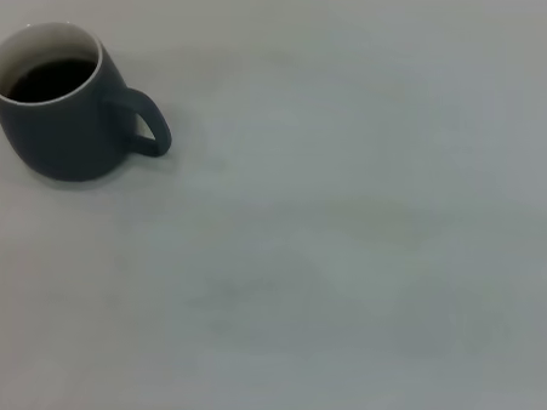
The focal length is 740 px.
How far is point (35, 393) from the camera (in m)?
0.489
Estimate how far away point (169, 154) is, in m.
0.588
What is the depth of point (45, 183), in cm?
57.3
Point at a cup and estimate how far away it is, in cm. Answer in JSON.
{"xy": [61, 117], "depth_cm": 51.1}
